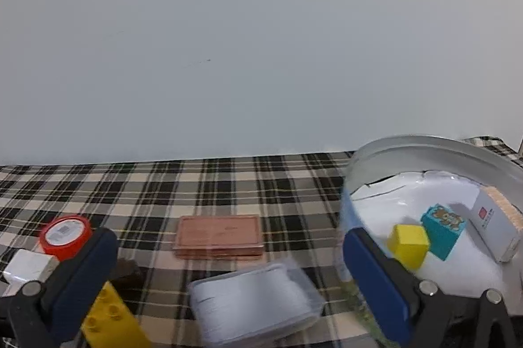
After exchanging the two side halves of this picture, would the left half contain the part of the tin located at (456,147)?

yes

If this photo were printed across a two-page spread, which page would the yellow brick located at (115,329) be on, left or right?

left

